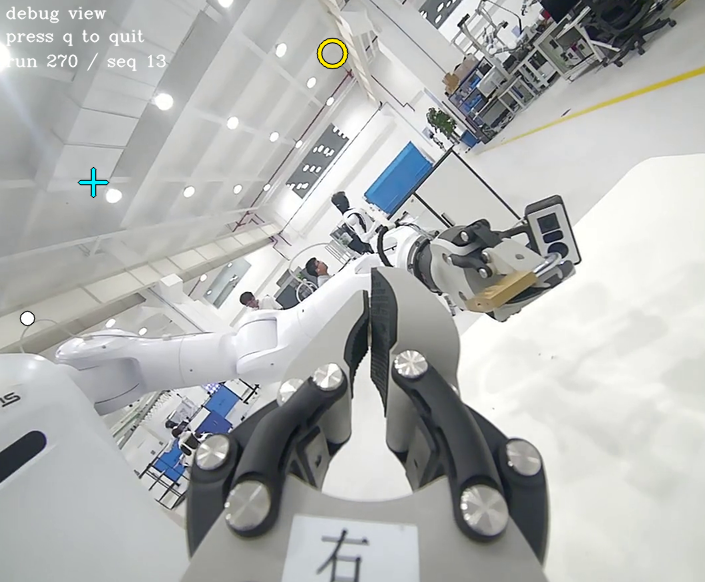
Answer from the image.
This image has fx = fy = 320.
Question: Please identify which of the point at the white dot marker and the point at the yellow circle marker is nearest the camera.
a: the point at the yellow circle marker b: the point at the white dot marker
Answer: b: the point at the white dot marker

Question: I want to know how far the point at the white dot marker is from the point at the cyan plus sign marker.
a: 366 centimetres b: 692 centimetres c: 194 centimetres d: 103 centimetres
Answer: c: 194 centimetres

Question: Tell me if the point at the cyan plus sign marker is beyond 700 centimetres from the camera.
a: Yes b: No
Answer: b: No

